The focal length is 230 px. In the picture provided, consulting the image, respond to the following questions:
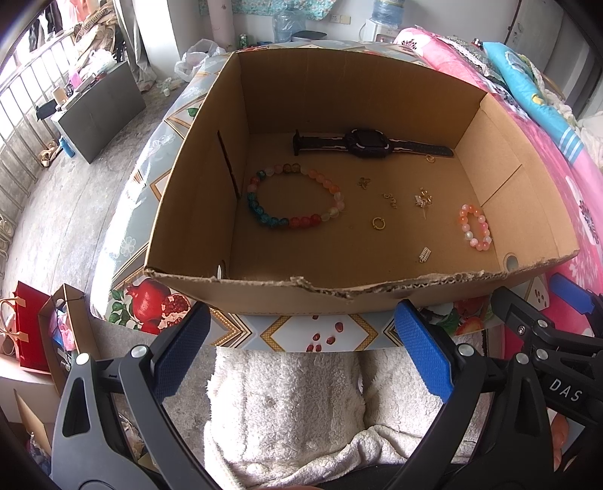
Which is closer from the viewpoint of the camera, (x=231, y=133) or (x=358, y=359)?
(x=231, y=133)

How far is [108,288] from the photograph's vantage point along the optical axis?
0.170 m

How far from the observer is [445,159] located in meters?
0.255

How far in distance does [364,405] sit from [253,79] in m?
0.378

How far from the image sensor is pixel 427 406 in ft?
0.521

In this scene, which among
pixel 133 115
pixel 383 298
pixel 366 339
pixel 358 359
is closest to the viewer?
pixel 383 298

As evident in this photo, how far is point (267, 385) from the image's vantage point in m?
0.167

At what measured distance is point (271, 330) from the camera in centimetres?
16.8

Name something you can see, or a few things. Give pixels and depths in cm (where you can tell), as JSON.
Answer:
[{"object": "cardboard box", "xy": [264, 298]}, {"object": "silver charm", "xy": [425, 254], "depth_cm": 19.7}, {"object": "white fleece", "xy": [286, 407], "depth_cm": 15.9}]

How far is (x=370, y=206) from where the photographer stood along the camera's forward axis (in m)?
0.217

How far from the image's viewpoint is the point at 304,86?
20.2 cm

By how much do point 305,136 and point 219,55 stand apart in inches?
15.43

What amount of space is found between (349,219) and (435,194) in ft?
0.374

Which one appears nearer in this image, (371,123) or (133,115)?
(371,123)

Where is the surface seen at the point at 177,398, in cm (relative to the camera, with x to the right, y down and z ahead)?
(-38.3, 48.7, 50.6)

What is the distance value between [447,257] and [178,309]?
25.4 cm

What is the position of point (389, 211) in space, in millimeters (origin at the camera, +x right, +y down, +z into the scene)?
(85, -28, 215)

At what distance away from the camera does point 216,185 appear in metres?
0.150
